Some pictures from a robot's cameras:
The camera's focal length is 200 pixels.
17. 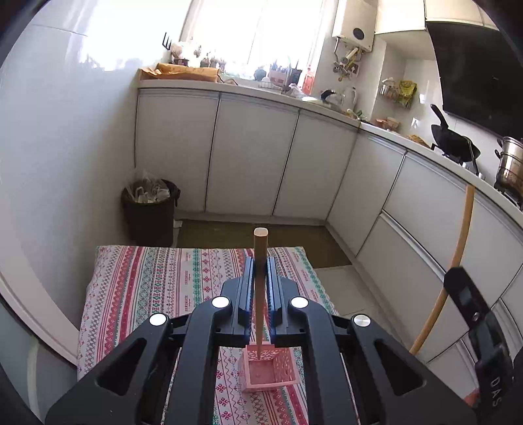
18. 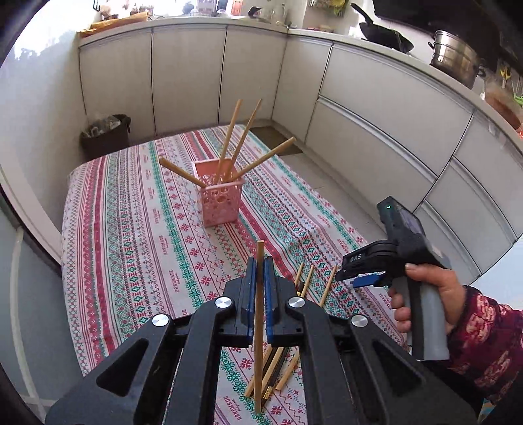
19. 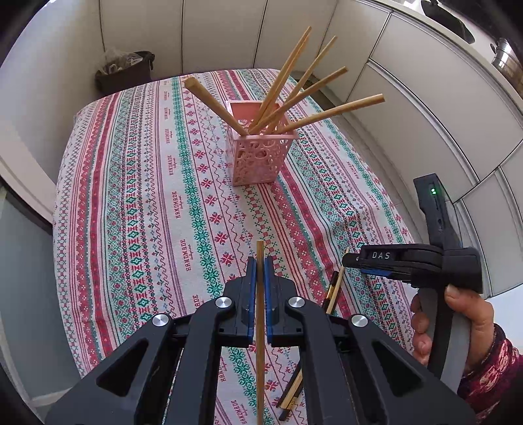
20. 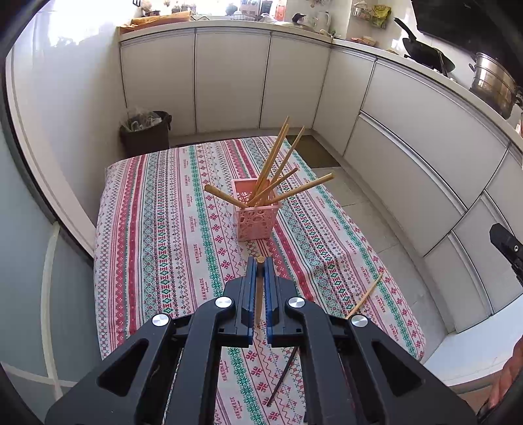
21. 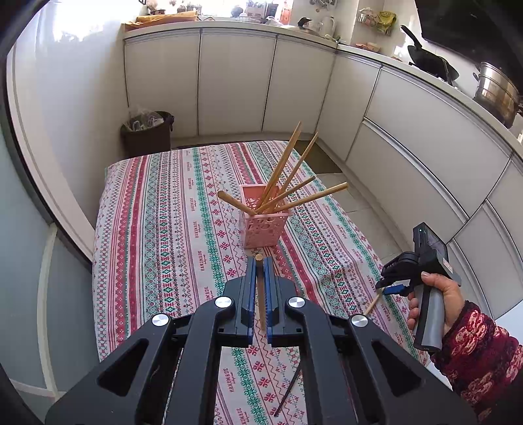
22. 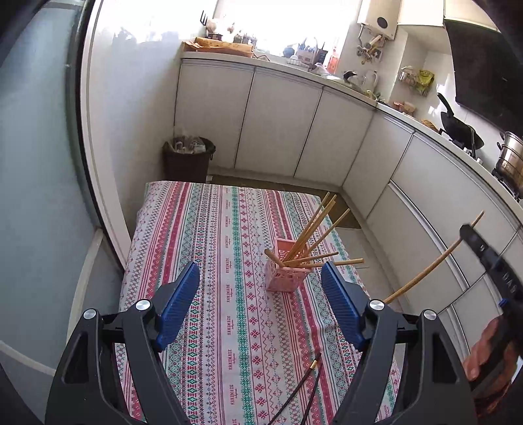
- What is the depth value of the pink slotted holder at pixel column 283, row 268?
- 14.1 inches
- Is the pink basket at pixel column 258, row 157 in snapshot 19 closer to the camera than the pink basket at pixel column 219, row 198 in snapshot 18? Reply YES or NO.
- YES
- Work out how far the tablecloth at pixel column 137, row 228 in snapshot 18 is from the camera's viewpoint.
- 13.0 inches
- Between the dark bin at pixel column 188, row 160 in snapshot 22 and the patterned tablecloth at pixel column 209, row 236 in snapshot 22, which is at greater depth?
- The dark bin
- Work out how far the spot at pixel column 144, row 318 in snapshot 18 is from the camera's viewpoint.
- 9.0 inches
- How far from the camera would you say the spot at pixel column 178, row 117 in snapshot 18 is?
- 39.8 inches
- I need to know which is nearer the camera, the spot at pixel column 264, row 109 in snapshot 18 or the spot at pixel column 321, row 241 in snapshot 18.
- The spot at pixel column 321, row 241 in snapshot 18
